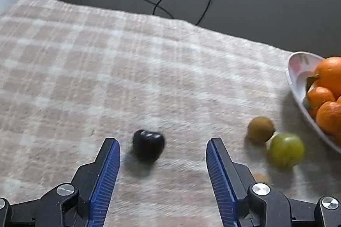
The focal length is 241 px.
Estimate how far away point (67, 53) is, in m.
0.234
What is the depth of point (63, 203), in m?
0.070
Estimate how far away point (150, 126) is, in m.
0.200
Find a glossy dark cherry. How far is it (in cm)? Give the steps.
Pixel: (149, 144)
Edge pixels: (131, 144), (163, 149)
Size in the image = √((163 − 131)² + (149 − 144)²) = 32 px
True size ≈ 2.4 cm
Distance from the camera = focal length × true size ÷ size in the image = 241 × 2.4 ÷ 32 = 18.1 cm
